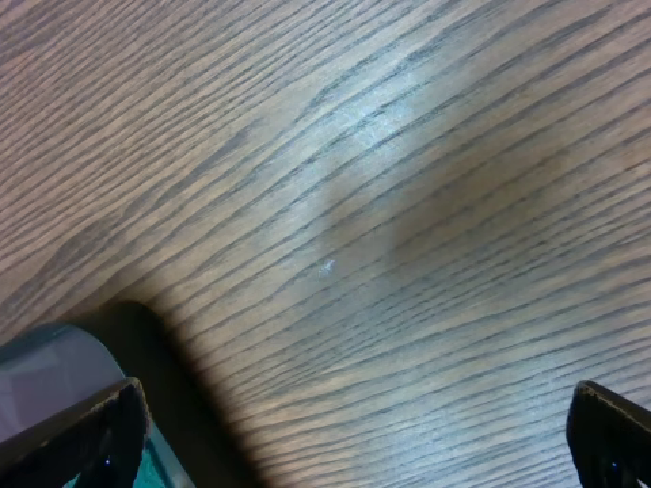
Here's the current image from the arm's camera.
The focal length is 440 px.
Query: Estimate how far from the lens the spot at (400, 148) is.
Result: Approx. 183mm
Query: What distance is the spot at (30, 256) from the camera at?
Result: Approx. 237mm
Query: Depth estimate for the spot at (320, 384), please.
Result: Approx. 221mm
